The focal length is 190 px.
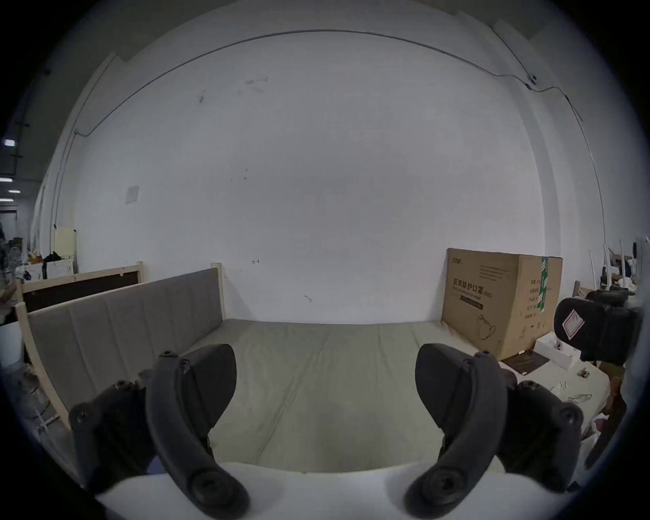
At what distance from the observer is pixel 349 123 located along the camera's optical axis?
1.062 meters

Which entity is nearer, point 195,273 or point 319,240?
point 195,273

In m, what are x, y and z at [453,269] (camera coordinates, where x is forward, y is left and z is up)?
(1.067, -0.825, -0.057)

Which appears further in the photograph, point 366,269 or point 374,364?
point 366,269

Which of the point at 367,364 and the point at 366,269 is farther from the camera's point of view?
the point at 366,269

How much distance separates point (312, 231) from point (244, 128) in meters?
0.904

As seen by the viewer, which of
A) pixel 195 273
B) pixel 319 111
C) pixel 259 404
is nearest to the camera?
pixel 259 404

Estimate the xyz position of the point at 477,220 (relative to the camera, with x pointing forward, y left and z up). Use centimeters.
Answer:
(109.6, -110.3, 29.2)

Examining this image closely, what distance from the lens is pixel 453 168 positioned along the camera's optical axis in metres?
1.063

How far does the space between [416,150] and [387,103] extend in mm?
427

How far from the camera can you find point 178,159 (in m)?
1.098

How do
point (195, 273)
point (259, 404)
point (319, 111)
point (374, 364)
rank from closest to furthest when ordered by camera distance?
point (259, 404), point (374, 364), point (195, 273), point (319, 111)

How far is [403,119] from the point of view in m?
1.041

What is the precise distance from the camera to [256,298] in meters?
1.178

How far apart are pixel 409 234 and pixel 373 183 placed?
1.257 feet

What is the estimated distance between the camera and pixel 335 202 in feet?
3.668

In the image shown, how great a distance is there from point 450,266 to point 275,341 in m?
1.164

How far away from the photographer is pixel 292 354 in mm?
799

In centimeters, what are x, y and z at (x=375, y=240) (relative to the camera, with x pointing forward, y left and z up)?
(113.4, -30.1, 12.6)

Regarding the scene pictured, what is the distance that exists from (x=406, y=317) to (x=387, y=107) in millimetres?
1474

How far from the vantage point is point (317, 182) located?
1109mm

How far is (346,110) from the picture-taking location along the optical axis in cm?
105.2

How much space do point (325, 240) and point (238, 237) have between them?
0.554 m
